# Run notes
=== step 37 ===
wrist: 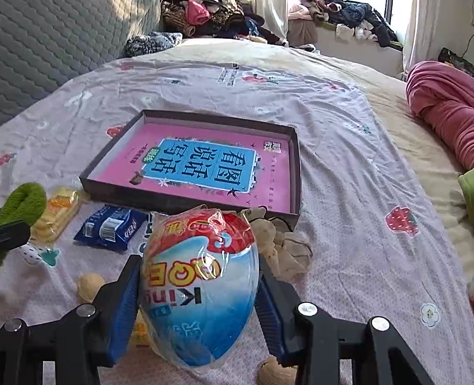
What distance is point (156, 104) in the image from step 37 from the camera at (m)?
Somewhere near 0.546 m.

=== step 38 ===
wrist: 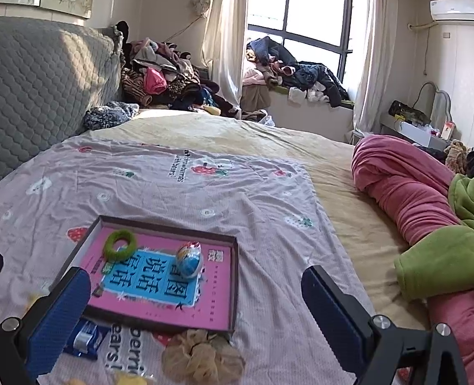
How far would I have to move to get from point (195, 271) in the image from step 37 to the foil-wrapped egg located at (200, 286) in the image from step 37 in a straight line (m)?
0.005 m

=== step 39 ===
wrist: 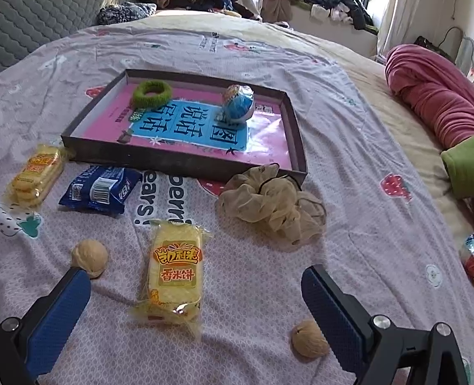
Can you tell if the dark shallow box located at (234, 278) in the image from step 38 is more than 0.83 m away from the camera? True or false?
False.

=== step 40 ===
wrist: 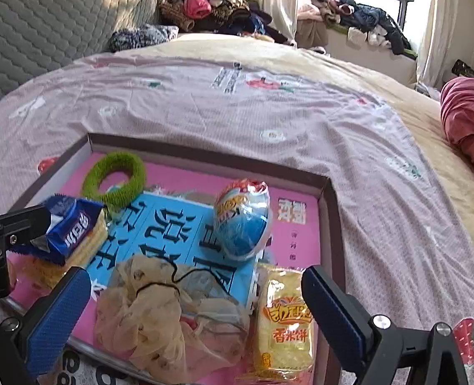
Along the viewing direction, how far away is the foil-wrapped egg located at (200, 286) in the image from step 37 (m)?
Estimated at 0.082 m.

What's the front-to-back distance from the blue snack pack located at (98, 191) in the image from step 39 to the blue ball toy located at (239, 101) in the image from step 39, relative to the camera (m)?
That's about 0.127 m.

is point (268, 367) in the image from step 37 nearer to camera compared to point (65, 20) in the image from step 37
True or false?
True.

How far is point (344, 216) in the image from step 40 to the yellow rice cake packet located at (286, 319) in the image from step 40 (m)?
approx 0.154 m

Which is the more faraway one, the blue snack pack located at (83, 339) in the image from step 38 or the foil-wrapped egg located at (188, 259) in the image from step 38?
The foil-wrapped egg is deeper.

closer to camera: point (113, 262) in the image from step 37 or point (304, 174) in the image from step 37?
Looks like point (113, 262) in the image from step 37.

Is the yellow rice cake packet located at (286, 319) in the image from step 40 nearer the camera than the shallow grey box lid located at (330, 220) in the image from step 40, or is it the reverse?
The yellow rice cake packet is in front.

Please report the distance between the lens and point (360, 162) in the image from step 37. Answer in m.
I'd estimate 0.446 m.

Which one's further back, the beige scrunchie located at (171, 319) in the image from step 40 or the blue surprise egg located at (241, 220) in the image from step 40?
My answer is the blue surprise egg.

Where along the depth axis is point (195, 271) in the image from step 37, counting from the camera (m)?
It's roughly 0.085 m from the lens.

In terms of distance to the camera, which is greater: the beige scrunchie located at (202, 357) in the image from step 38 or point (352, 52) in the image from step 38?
Point (352, 52) in the image from step 38 is further away.

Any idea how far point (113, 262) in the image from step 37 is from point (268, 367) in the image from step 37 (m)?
Around 0.191 m, point to point.

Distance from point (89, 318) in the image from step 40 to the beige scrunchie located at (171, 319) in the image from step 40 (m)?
About 0.082 m apart.

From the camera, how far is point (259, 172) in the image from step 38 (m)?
The camera is 0.900 m from point (259, 172) in the image from step 38.

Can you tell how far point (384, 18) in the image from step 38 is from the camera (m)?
About 2.077 m.

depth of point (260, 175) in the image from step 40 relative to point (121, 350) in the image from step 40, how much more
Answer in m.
0.163 m farther.

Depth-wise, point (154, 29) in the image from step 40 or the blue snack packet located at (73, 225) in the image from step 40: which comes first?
Closer: the blue snack packet located at (73, 225) in the image from step 40

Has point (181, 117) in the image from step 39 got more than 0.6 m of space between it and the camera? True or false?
False.

